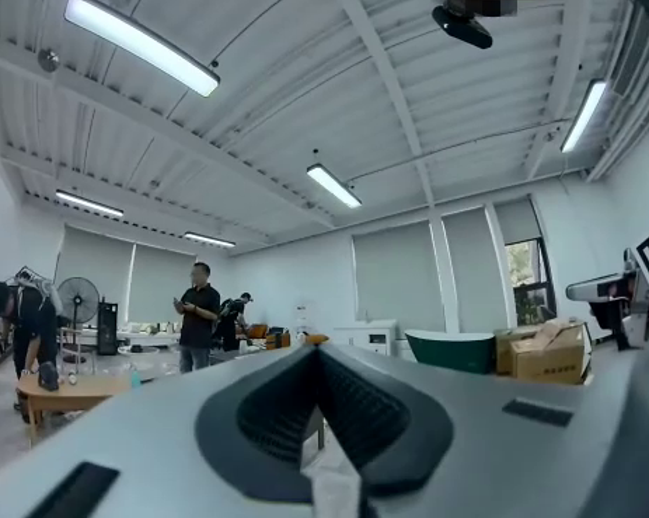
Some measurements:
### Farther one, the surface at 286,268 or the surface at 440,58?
the surface at 286,268

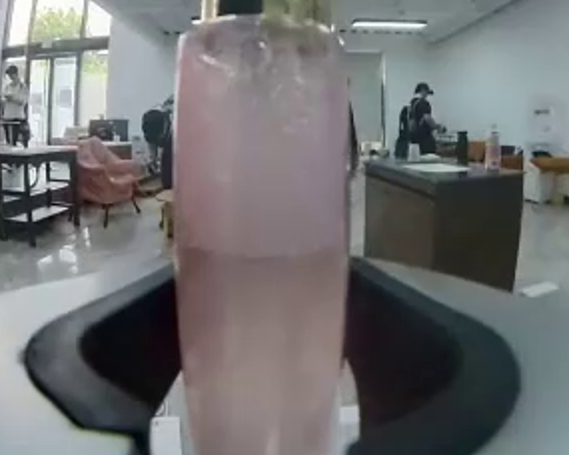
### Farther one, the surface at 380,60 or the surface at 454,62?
the surface at 380,60

